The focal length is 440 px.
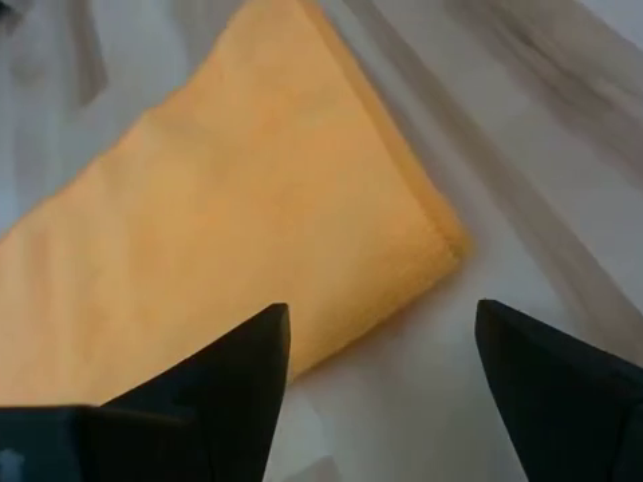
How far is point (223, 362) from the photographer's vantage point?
0.237 ft

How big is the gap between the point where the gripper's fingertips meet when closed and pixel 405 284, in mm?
18

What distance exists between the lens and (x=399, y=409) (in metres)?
0.116

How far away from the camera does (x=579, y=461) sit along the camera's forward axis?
0.213 ft

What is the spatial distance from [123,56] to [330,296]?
0.680ft

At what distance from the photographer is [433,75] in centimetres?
14.3

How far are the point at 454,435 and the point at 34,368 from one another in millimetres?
183

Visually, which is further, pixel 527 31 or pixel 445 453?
pixel 527 31

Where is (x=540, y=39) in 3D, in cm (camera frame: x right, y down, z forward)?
(6.6, -6.1, 12.8)

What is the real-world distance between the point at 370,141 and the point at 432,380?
0.076 m

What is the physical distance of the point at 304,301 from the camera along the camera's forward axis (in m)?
0.136

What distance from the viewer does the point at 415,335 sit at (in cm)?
12.0

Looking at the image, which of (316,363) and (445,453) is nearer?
(445,453)

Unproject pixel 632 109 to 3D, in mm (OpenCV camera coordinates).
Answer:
(81, -34, 109)

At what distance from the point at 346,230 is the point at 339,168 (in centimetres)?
2.3

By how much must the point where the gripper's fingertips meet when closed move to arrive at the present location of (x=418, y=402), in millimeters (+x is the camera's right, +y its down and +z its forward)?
(11, 23, 5)

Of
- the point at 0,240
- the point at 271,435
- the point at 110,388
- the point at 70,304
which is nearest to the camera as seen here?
the point at 271,435

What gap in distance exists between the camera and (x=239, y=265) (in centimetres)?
15.4

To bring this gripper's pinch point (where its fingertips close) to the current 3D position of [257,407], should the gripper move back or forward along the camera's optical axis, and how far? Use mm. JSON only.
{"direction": "back", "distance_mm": 29}

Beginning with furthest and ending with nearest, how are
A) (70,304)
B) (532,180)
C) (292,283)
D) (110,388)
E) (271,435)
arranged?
(70,304), (110,388), (292,283), (532,180), (271,435)

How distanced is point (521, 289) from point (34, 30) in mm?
386

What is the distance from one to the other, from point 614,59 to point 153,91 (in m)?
0.201

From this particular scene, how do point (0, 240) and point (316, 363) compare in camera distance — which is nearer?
point (316, 363)

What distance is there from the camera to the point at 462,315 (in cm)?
11.5

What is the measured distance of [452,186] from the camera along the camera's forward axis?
0.128 metres

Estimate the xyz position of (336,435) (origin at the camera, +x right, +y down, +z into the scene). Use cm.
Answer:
(0.4, 5.6, 12.3)

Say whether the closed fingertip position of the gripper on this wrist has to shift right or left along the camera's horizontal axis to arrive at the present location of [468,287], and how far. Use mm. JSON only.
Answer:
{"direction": "right", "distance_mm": 25}
